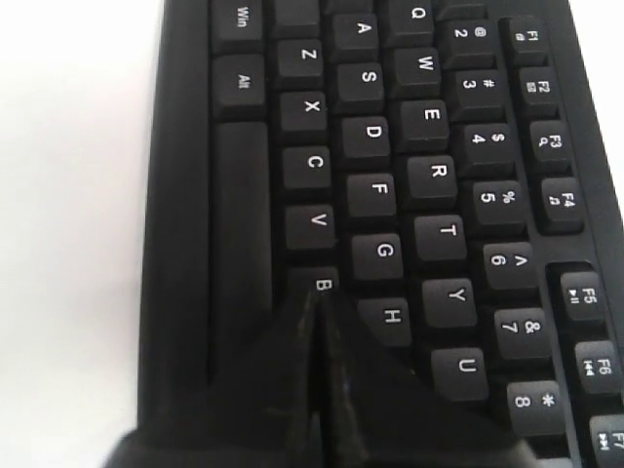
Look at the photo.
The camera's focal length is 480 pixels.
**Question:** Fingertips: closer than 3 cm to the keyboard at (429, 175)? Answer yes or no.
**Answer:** No.

